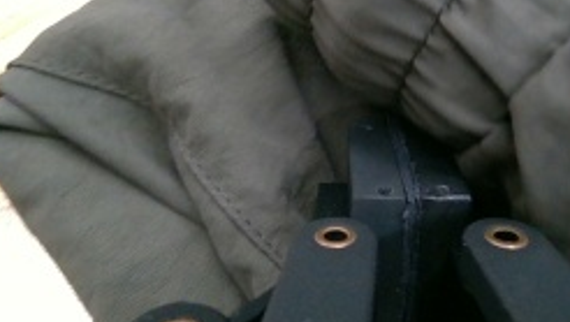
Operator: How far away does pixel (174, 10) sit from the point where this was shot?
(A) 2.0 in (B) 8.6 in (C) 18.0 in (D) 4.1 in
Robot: D
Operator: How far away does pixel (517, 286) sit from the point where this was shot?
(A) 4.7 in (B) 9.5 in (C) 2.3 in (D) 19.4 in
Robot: C
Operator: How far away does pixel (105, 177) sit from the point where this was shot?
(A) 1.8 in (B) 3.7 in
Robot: B
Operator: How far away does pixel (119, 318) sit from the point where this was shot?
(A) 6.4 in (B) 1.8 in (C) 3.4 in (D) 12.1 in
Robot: C
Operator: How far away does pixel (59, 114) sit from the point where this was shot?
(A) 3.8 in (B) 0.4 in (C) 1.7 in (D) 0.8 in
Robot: A
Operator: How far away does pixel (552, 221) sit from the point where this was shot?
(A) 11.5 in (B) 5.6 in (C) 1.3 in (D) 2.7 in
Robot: D
